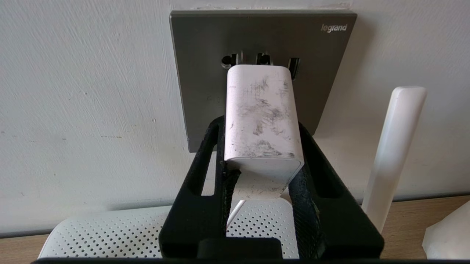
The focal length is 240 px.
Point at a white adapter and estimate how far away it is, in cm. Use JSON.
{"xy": [262, 121], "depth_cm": 9.8}
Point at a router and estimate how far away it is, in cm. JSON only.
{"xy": [110, 227], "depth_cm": 20.0}
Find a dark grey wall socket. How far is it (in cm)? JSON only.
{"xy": [264, 33], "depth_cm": 11.5}
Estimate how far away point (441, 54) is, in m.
0.145
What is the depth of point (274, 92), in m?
0.106
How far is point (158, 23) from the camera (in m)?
0.116
